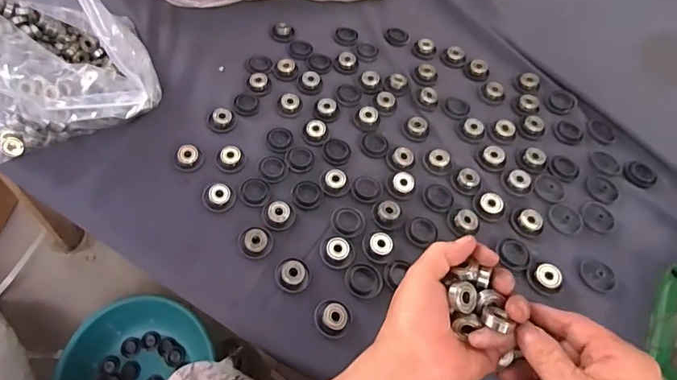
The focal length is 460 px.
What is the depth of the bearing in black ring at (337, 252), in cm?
44.7
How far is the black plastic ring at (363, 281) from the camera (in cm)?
43.4
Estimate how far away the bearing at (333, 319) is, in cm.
41.0
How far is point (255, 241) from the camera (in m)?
0.44
